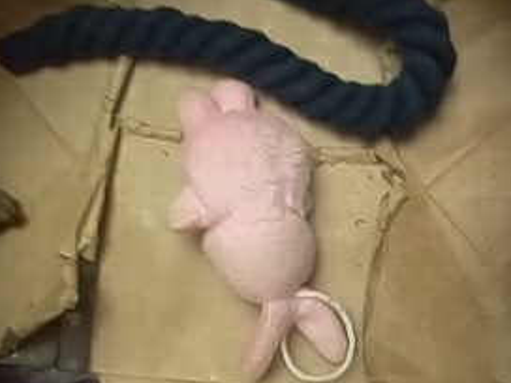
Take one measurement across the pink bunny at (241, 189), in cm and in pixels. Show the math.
Physical size ~ 10.0 cm
Opposite edges: (221, 81), (274, 359)
Size in pixels = sqrt((274 - 221)**2 + (359 - 81)**2) = 283 px
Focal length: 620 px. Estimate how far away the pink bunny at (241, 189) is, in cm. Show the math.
Distance = focal length * physical size / size in pixels = 620 * 10.0 / 283 = 21.9 cm
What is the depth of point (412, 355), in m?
0.221
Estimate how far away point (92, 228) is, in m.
0.227
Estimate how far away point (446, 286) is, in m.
0.224
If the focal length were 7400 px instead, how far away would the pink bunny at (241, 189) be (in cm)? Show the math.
Distance = focal length * physical size / size in pixels = 7400 * 10.0 / 283 = 261.5 cm
